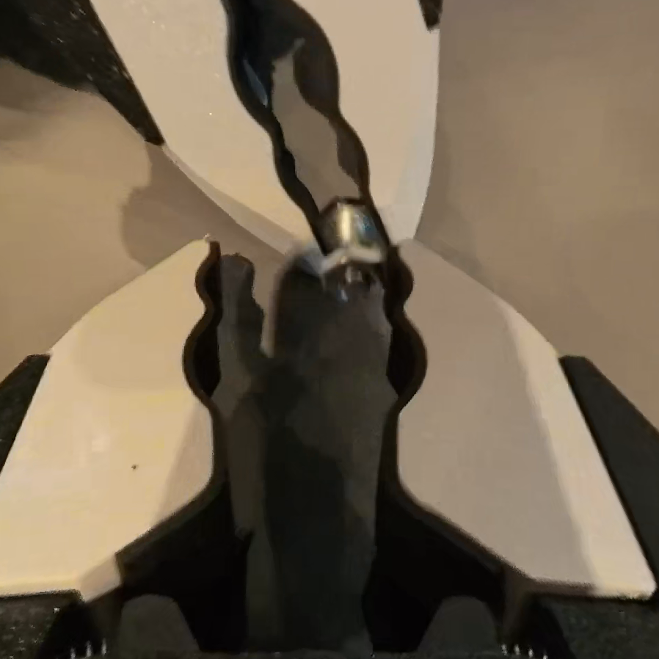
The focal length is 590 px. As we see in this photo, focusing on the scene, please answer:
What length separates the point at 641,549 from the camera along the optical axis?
0.07 meters

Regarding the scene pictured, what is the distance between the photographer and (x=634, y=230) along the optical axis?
0.18m

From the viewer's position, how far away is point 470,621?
59mm

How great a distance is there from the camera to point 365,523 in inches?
5.82

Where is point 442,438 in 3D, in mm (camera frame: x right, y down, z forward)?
(15, 14, 79)

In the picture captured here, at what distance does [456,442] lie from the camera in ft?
0.26

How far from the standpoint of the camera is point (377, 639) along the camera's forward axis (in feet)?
0.46

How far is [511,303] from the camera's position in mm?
171

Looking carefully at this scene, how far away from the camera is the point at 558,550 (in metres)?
0.07

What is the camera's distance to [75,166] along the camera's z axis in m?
0.17
